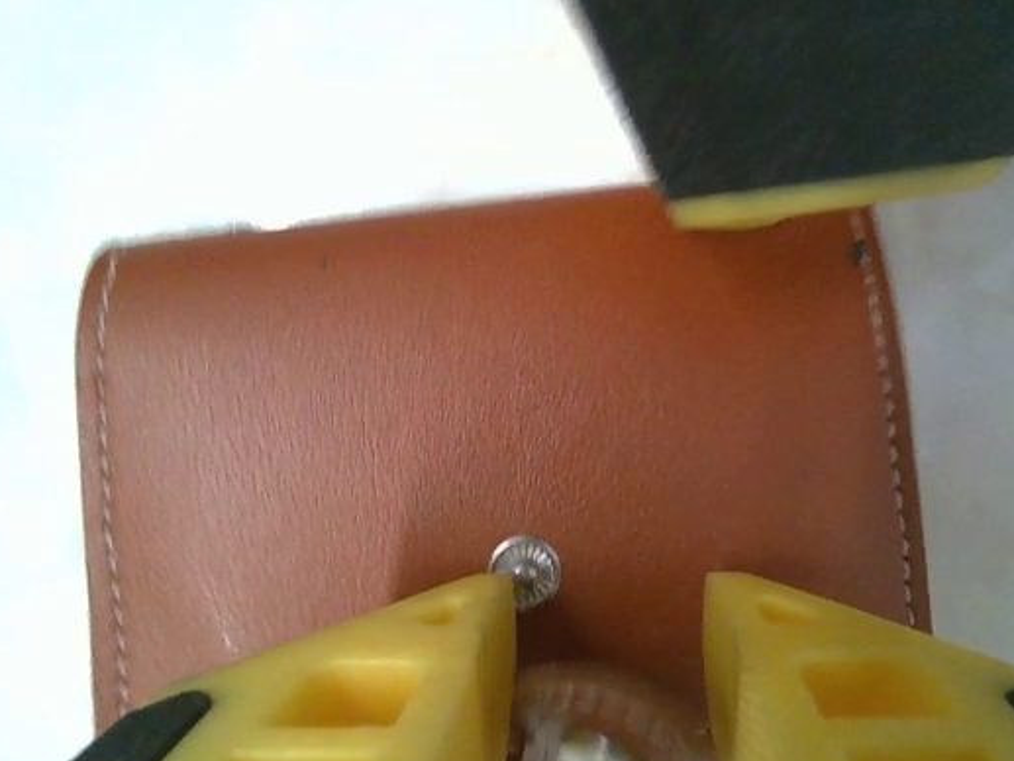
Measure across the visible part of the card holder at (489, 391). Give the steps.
True size ≈ 10.9 cm
Edge pixels: (83, 476), (908, 430)
Size in the image = √((908 - 83)² + (476 - 430)²) = 826 px
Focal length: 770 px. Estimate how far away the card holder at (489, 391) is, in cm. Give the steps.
Distance = focal length · true size / size in the image = 770 · 10.9 / 826 = 10.2 cm
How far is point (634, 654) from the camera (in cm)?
9.7
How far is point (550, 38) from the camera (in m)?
0.121
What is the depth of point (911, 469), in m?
0.103
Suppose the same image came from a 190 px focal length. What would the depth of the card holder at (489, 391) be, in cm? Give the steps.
Distance = focal length · true size / size in the image = 190 · 10.9 / 826 = 2.5 cm
